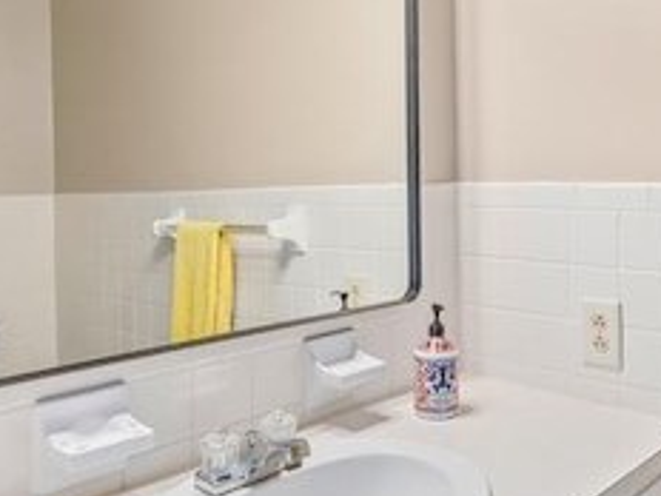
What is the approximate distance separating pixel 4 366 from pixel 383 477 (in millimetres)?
517

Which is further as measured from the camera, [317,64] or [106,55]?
[317,64]

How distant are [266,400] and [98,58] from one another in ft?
1.82

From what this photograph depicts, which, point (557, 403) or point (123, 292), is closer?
point (123, 292)

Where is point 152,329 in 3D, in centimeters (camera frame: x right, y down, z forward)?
(-23, 10, 109)

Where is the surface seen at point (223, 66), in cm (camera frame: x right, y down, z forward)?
(-16, -28, 119)

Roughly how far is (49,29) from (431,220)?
2.48 feet

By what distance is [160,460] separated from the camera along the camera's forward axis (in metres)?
1.10

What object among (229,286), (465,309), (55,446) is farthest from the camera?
(465,309)

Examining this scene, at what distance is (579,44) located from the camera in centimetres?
127

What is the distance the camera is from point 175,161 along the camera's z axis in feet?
3.71

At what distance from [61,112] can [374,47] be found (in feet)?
1.98

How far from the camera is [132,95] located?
107 centimetres

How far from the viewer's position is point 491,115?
1431mm

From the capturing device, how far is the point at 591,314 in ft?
4.23

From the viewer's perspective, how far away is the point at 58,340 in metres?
1.00

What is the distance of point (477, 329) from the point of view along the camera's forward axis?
149 centimetres

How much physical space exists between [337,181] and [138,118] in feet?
1.27

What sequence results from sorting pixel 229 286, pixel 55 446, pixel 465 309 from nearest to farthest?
pixel 55 446 → pixel 229 286 → pixel 465 309

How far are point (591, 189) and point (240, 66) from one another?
0.62m

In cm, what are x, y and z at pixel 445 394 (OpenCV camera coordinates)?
(20, 24, 127)

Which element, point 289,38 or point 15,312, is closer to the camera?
point 15,312

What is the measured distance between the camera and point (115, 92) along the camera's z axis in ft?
3.43
